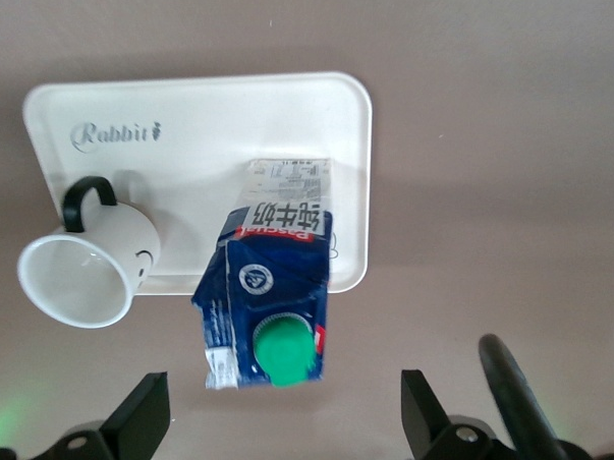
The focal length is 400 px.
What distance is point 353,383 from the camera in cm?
49.7

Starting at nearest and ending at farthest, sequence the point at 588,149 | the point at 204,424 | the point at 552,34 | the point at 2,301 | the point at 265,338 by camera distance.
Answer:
the point at 265,338
the point at 552,34
the point at 588,149
the point at 2,301
the point at 204,424

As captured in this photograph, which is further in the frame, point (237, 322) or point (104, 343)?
point (104, 343)

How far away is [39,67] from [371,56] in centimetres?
28.3

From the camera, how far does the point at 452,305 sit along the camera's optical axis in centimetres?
43.6

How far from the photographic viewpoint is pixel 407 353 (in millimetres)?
471

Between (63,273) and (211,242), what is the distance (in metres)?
0.14

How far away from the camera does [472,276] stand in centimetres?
41.7

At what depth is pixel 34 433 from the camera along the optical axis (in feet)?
1.87

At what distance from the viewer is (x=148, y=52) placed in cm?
32.9

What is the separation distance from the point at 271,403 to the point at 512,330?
0.32m

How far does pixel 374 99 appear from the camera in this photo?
0.34m

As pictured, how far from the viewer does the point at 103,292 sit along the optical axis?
1.190ft

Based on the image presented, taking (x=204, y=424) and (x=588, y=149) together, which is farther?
(x=204, y=424)

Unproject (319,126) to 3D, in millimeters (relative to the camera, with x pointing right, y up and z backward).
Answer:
(11, 91, -347)

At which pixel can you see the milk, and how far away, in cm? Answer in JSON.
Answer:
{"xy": [270, 308], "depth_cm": 20.5}

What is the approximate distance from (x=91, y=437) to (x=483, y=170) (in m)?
0.36

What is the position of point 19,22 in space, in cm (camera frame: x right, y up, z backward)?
(-23.4, 16.9, -32.3)
